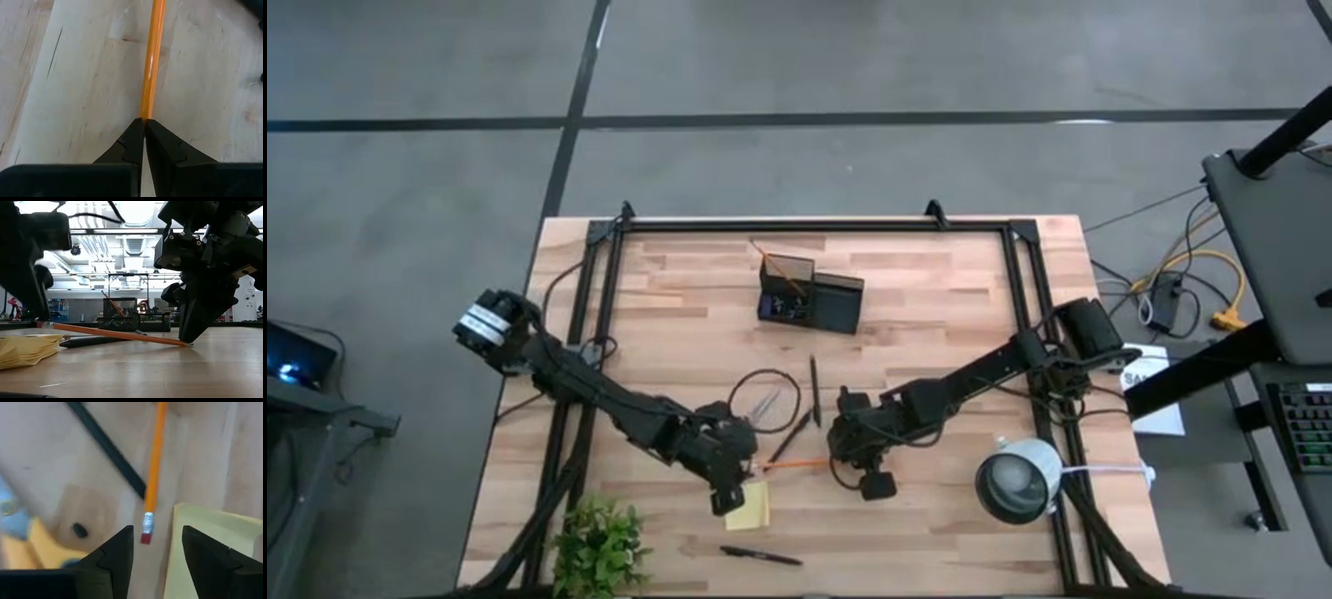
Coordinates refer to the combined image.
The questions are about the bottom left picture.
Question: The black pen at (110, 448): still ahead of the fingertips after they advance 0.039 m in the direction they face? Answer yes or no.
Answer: yes

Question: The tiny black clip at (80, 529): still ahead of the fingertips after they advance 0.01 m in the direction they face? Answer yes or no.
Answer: yes

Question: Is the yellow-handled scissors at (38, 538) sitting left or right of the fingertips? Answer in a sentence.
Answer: The yellow-handled scissors at (38, 538) lies to the gripper's left.

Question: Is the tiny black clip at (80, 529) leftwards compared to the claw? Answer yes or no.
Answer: yes

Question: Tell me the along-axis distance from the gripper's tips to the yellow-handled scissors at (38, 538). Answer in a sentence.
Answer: The remaining forward travel before the fingers are even with the yellow-handled scissors at (38, 538) is 7 mm.

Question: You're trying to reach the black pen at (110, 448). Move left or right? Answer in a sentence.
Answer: From the hand's current position, the black pen at (110, 448) is to the left.

